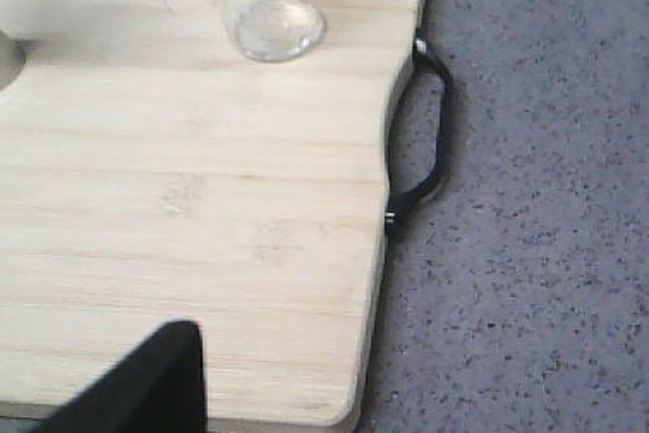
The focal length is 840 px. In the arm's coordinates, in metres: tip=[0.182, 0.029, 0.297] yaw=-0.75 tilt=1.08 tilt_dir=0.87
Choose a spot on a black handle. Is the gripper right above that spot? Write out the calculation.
Black handle: at (426, 131)
Going straight down, the gripper lands: below the picture
Gap right in the picture: about -0.021 m
Gap up in the picture: about 0.205 m
Picture right, in the arm's axes = (cos(yaw), sin(yaw)) = (cos(-0.75), sin(-0.75)) = (0.732, -0.682)
Picture up, in the arm's axes = (-sin(yaw), cos(yaw)) = (0.682, 0.732)
Move = gap right * picture right + gap up * picture up = -0.021 * (0.732, -0.682) + 0.205 * (0.682, 0.732) = (0.124, 0.164) m
New position = tip + move = (0.182, 0.029) + (0.124, 0.164) = (0.306, 0.193) m
Length of the move = sqrt(0.124^2 + 0.164^2) = 0.206 m
Lined up (within 0.02 m)? 0.206 >= 0.02, so no
